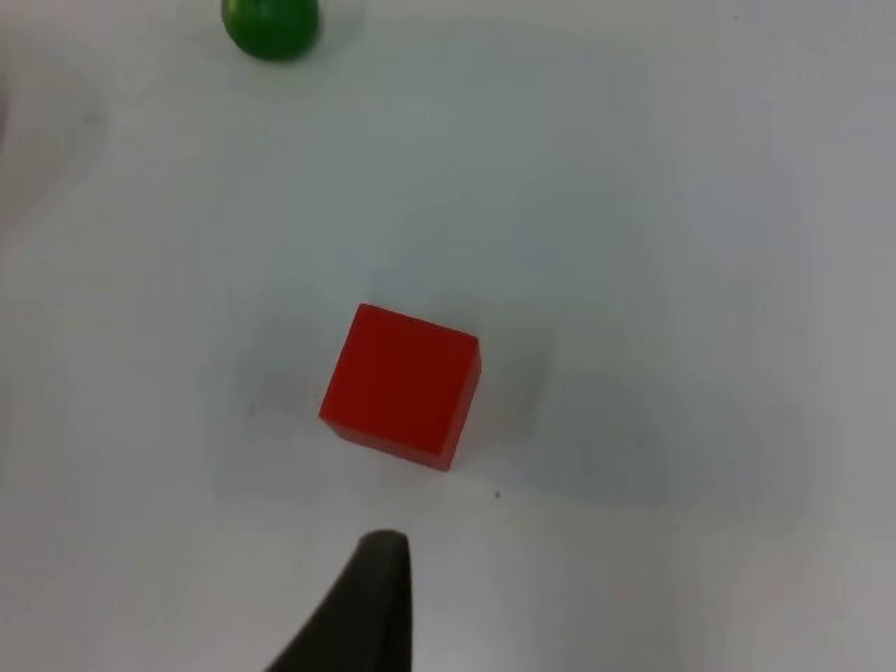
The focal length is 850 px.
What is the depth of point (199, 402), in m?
0.38
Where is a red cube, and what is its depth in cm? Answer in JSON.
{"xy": [399, 385], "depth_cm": 32.2}
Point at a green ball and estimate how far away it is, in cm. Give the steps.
Location: (270, 25)
Opposite edges: (227, 31), (318, 31)
Size in the image = 318 - 227 = 91 px
True size ≈ 4.2 cm
Distance from the camera = focal length * true size / size in the image = 850 * 4.2 / 91 = 39.2 cm
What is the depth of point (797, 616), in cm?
33.9
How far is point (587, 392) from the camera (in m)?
0.37
